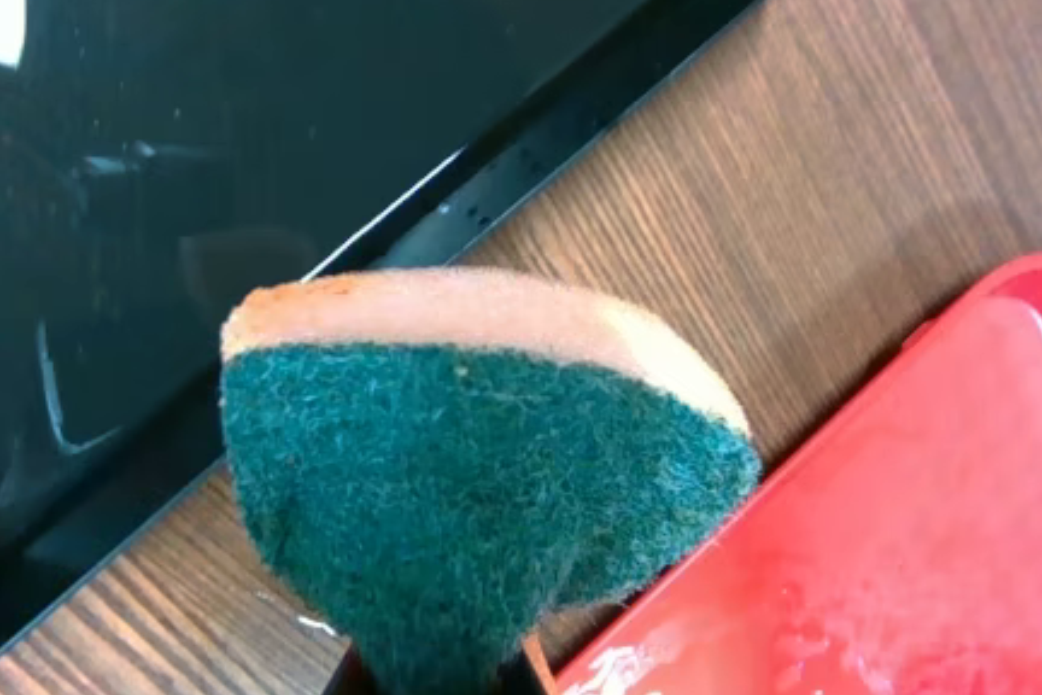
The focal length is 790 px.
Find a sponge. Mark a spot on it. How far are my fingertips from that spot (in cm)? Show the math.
Where the fingertips would meet: pixel (431, 660), depth ≈ 9.5 cm
Sponge: pixel (490, 433), depth ≈ 6.9 cm
Ahead = object depth − fingertip depth = 6.9 − 9.5 = -2.6 cm
Right of the fingertips ≈ 0.5 cm
Down from the fingertips ≈ -2.9 cm
Distance = √(ahead² + right² + down²) = √((-2.6)² + 0.5² + (-2.9)²) = 3.9 cm
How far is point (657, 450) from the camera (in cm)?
7.3
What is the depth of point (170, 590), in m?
0.19
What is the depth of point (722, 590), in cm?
24.2
